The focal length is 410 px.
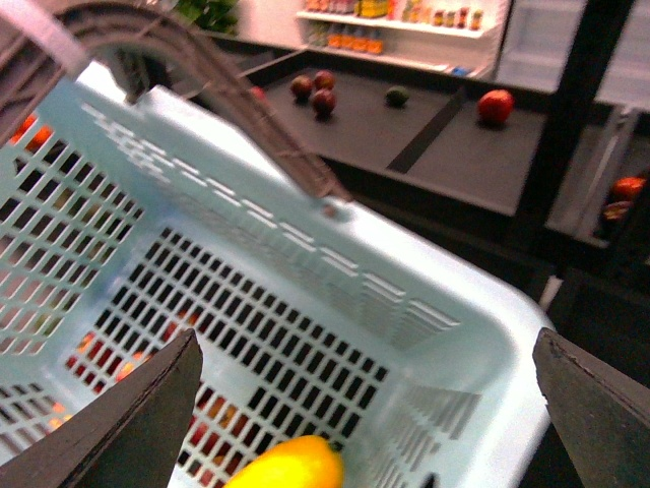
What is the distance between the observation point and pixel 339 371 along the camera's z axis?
390 mm

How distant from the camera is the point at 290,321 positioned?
410 mm

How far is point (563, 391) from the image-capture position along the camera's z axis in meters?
0.088

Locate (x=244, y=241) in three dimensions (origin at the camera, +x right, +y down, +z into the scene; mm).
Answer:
(-76, -7, 382)

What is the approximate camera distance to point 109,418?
0.227ft

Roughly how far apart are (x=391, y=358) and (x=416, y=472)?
162 millimetres

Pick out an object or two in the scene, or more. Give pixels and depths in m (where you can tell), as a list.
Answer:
- avocado [396, 97]
- mango [285, 469]: 0.299 m

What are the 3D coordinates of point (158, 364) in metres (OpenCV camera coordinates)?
(-0.035, 0.024, 0.084)

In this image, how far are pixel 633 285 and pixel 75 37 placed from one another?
0.785 meters

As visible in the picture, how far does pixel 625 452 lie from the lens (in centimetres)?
7.3

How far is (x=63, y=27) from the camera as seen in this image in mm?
153

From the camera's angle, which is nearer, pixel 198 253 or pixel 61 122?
pixel 61 122

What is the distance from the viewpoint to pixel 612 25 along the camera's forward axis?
0.472 meters

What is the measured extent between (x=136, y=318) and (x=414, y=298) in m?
0.314

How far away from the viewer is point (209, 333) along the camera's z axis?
0.410 m

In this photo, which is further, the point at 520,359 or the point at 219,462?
the point at 219,462

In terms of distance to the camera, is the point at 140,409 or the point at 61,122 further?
the point at 61,122
